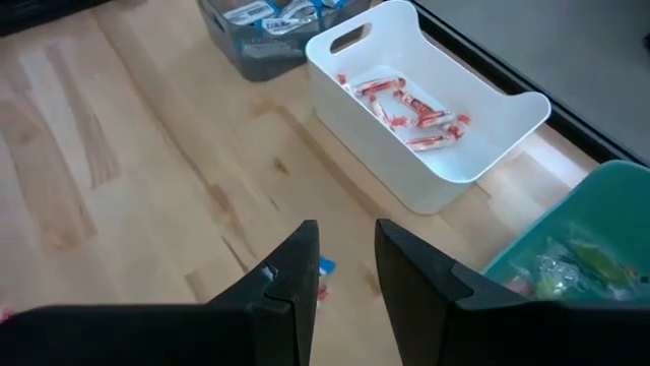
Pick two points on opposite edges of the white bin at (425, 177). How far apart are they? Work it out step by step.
Real span ~ 20.3 cm
Edges: (346, 20), (489, 166)
Span in pixels = sqrt((489 - 346)**2 + (166 - 20)**2) = 204 px
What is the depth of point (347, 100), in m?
0.283
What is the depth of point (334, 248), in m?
0.295
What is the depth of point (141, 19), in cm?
43.6
